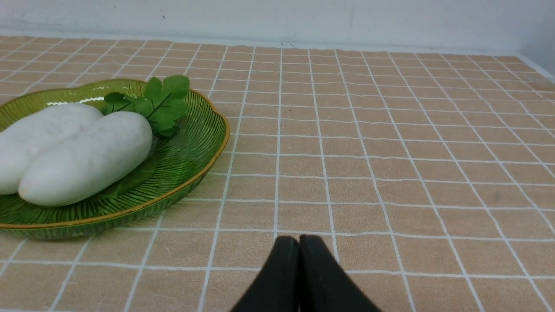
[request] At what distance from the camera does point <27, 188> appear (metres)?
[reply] 0.289 m.
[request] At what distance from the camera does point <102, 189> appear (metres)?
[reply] 0.330 m.
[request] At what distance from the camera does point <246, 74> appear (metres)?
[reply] 0.586 m.
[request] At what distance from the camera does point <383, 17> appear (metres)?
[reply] 0.673 m.
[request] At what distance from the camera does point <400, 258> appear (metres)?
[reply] 0.298 m.
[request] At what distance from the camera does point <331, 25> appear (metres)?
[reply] 0.683 m.
